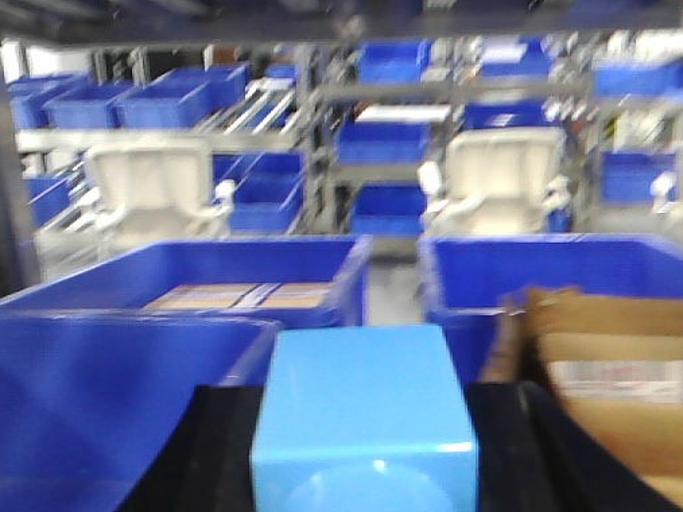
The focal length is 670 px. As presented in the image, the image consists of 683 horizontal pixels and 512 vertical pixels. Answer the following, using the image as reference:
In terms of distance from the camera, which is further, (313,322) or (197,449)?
(313,322)

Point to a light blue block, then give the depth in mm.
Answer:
(365,437), 87 mm

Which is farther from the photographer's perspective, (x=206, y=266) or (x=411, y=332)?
(x=206, y=266)

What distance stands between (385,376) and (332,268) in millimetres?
919

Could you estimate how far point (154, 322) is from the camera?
1.926 feet

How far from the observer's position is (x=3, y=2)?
768mm

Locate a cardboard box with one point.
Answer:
(659, 396)

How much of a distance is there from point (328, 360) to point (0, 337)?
57.7 cm

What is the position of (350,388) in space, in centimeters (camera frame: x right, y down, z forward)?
(0.1, 1.9, 9.8)

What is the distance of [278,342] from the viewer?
0.113m

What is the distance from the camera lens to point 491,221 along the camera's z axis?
2.369 metres

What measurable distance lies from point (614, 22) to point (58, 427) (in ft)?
2.632

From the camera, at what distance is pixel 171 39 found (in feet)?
2.939

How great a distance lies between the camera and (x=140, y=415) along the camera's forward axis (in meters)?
0.607

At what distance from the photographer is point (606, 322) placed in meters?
0.538

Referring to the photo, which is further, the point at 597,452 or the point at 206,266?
the point at 206,266

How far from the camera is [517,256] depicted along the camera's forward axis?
984 millimetres

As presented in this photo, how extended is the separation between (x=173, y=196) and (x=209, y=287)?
123.0 cm

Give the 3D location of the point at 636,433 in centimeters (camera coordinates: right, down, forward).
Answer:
(16.8, 10.1, 38.0)
